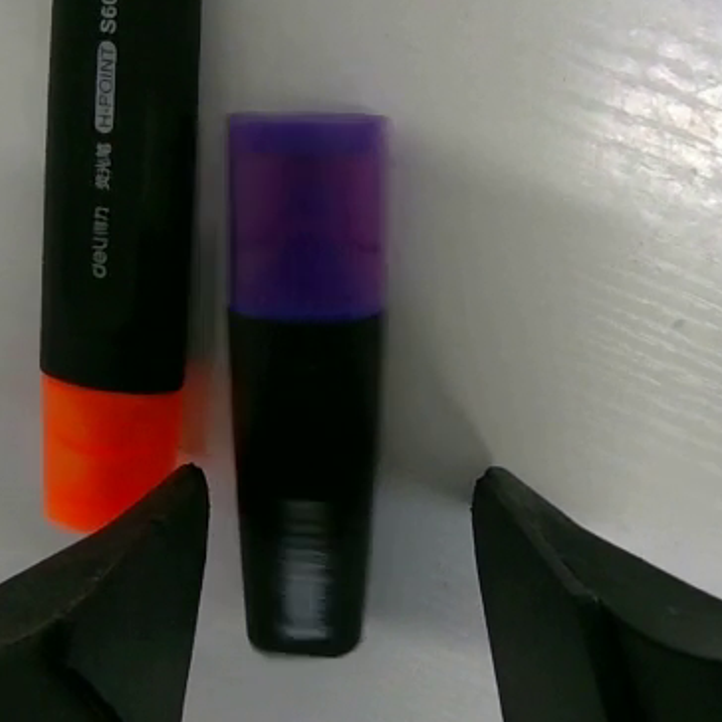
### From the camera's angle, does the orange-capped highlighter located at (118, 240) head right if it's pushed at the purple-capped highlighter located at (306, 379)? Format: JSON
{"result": "yes"}

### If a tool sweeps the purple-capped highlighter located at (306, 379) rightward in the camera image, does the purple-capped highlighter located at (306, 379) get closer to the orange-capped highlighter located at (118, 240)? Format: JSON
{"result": "no"}

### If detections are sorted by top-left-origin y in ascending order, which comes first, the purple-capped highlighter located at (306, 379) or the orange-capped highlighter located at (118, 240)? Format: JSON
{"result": "the orange-capped highlighter"}

